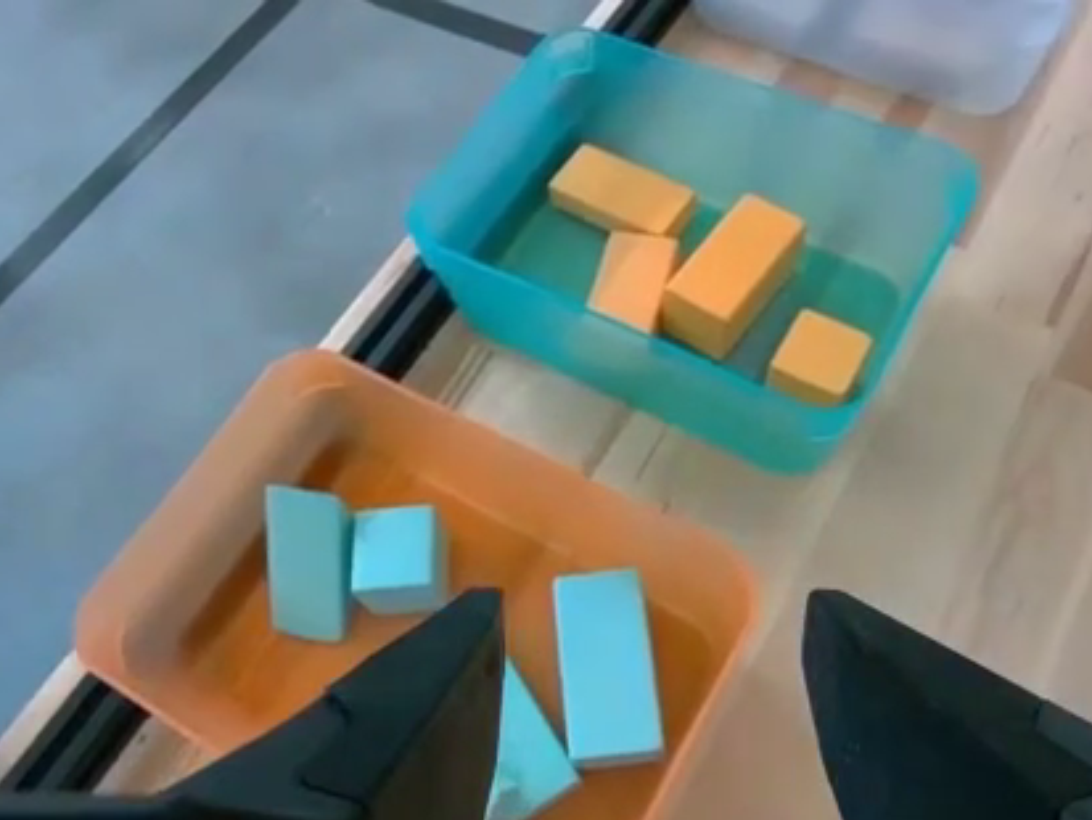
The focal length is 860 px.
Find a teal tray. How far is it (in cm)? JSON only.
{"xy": [876, 183], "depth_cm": 34.6}
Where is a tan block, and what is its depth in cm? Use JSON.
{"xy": [739, 265], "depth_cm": 33.9}
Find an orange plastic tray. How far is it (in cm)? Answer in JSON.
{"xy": [329, 427], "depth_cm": 33.1}
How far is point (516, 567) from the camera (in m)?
0.33
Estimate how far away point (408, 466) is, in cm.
34.4
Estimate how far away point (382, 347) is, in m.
0.36
